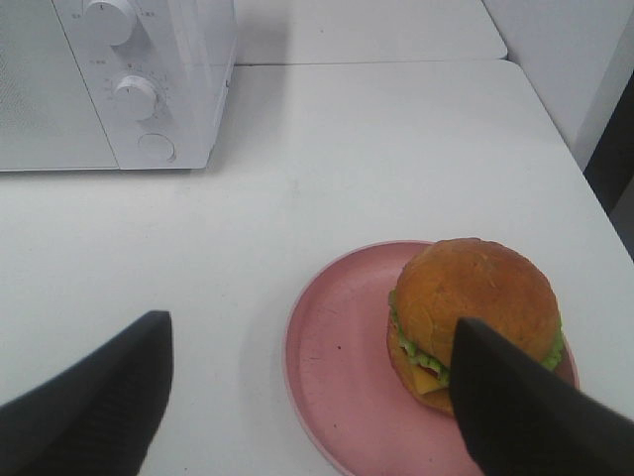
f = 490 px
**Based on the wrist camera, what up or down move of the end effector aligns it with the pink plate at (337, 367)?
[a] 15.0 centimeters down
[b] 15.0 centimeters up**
[a]

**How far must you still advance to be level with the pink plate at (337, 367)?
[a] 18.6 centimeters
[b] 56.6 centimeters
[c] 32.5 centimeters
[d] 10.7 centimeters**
[a]

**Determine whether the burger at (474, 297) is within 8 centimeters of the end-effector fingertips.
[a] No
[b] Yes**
[a]

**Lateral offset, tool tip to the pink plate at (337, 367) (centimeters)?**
1.8 centimeters to the right

